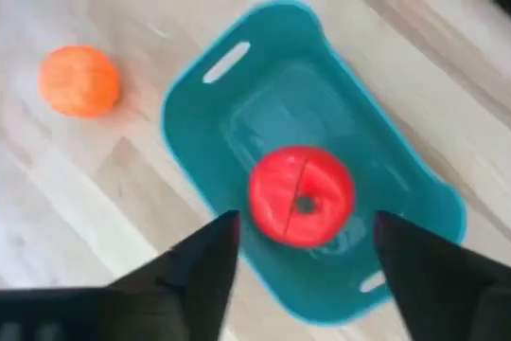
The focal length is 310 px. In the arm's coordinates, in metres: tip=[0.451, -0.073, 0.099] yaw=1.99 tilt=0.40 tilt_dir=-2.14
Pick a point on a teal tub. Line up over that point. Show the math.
Teal tub: pixel (392, 180)
Going straight down, the gripper lands at: (322, 211)
Error right in the image ≈ 0.039 m
Error up in the image ≈ 0.013 m
Image right, in the arm's axes = (cos(yaw), sin(yaw)) = (cos(1.99), sin(1.99)) = (-0.407, 0.913)
Image up, in the arm's axes = (-sin(yaw), cos(yaw)) = (-0.913, -0.407)
Move = error right × image right + error up × image up = 0.039 × (-0.407, 0.913) + 0.013 × (-0.913, -0.407) = (-0.028, 0.030) m
New position = tip + move = (0.451, -0.073) + (-0.028, 0.030) = (0.423, -0.043) m
Distance to move = √((-0.028)² + 0.030²) = 0.041 m
Lined up already (within 0.02 m)? 0.041 ≥ 0.02, so no
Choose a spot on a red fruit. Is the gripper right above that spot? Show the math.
Red fruit: pixel (301, 195)
Going straight down, the gripper lands at: (322, 211)
Error right in the image ≈ -0.010 m
Error up in the image ≈ 0.008 m
Image right, in the arm's axes = (cos(yaw), sin(yaw)) = (cos(1.99), sin(1.99)) = (-0.407, 0.913)
Image up, in the arm's axes = (-sin(yaw), cos(yaw)) = (-0.913, -0.407)
Move = error right × image right + error up × image up = -0.010 × (-0.407, 0.913) + 0.008 × (-0.913, -0.407) = (-0.003, -0.012) m
New position = tip + move = (0.451, -0.073) + (-0.003, -0.012) = (0.448, -0.085) m
Distance to move = √((-0.003)² + (-0.012)²) = 0.012 m
Lined up (within 0.02 m)? 0.012 < 0.02, so yes
